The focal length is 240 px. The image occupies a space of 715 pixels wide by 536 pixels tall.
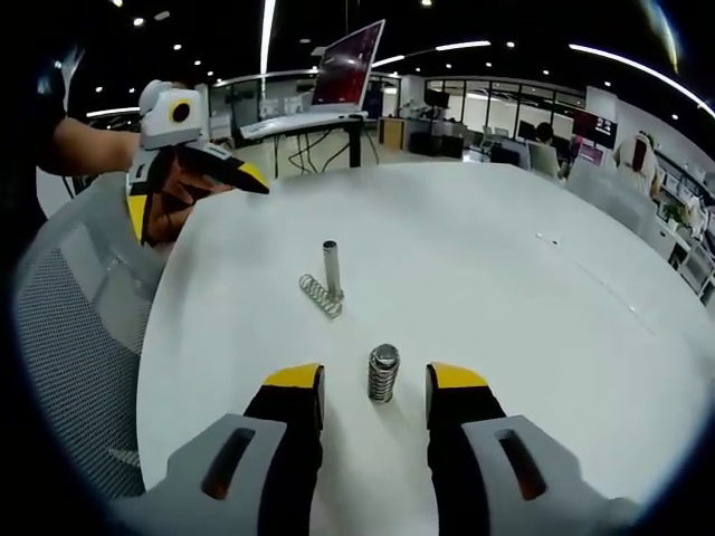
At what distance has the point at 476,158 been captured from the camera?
4229mm

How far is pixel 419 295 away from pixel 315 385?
158 mm

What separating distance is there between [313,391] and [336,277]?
0.130 metres

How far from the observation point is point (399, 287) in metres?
0.234

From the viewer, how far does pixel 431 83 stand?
4.837 m

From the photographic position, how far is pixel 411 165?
0.654 meters

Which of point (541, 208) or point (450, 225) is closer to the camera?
point (450, 225)

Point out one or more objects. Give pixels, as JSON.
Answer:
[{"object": "grey mesh chair", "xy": [78, 336]}]

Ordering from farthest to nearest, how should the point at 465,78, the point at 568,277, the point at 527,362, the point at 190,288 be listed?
the point at 465,78 > the point at 568,277 > the point at 190,288 > the point at 527,362

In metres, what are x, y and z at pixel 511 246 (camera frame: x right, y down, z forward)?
(0.214, -0.026, 0.305)

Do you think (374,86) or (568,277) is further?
(374,86)

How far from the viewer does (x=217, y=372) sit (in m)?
0.147

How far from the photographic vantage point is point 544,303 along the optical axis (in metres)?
0.210

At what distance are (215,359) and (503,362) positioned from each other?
23.8 cm

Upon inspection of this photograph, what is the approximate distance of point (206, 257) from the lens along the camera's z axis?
272mm

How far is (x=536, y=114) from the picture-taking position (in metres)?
3.437

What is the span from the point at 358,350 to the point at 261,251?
0.186 m

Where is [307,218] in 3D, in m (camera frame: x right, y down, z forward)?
(-0.091, -0.071, 0.357)
